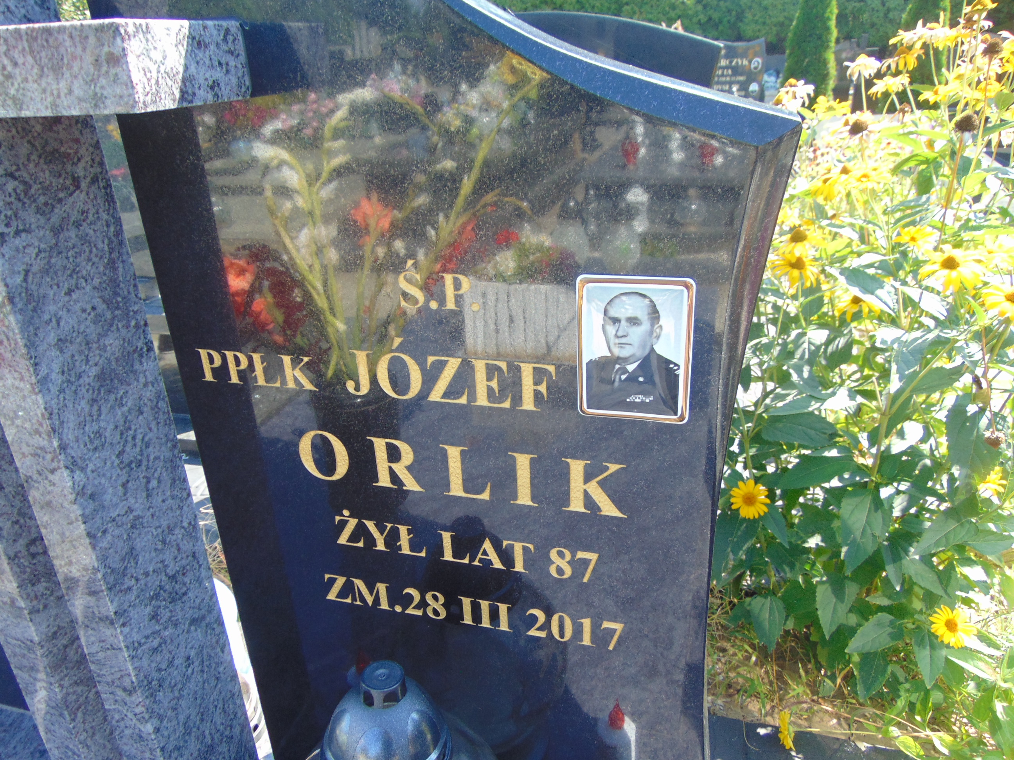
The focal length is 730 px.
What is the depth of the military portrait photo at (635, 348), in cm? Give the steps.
Edge pixels: (635, 276), (635, 418)
True span ≈ 11.3 cm
Apparent span = 418 - 276 = 142 px
Distance = focal length · true span / apparent span = 730 · 11.3 / 142 = 58.1 cm
